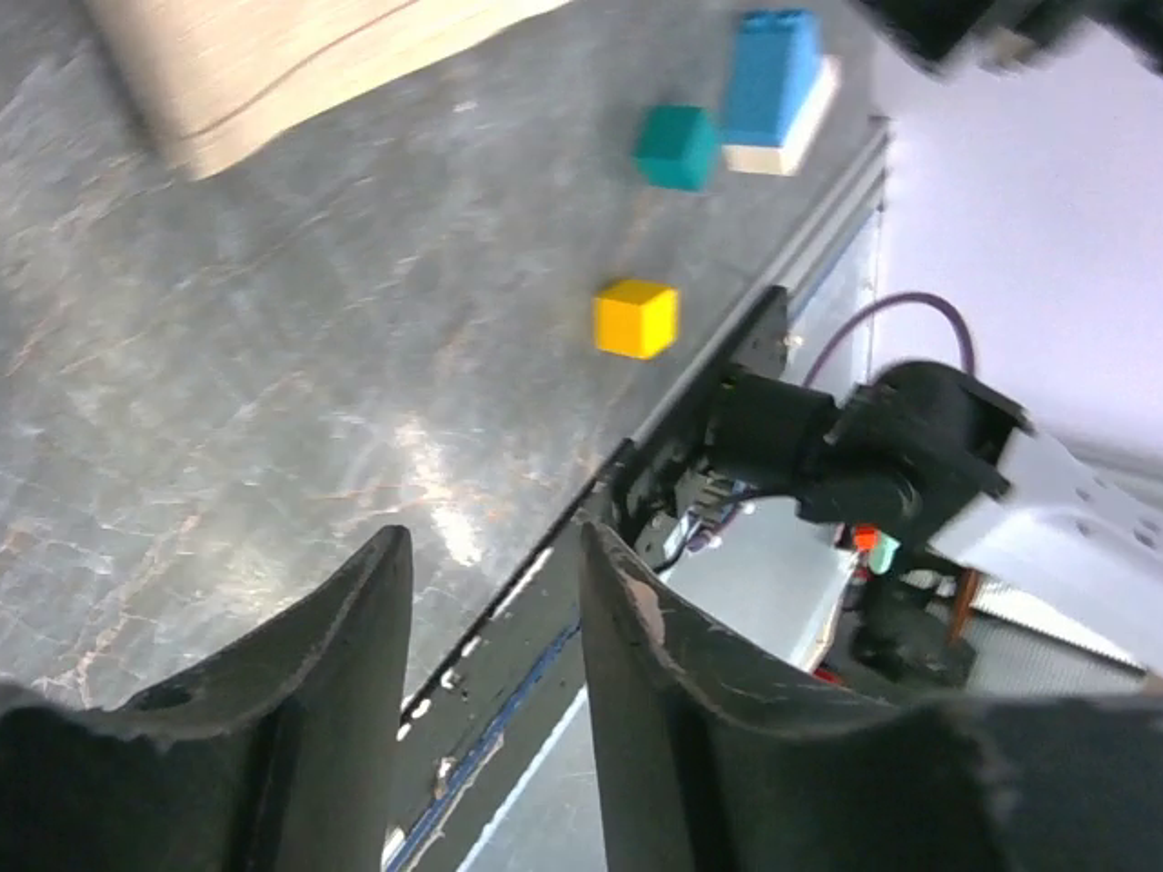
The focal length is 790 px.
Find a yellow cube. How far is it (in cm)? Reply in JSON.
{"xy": [635, 304], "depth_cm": 33.6}
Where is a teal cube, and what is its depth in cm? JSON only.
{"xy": [678, 140], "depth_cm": 32.5}
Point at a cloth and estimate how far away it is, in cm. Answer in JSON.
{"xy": [235, 64], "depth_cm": 17.6}
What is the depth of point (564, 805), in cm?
47.4
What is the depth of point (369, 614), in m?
0.099
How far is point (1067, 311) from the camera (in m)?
0.611
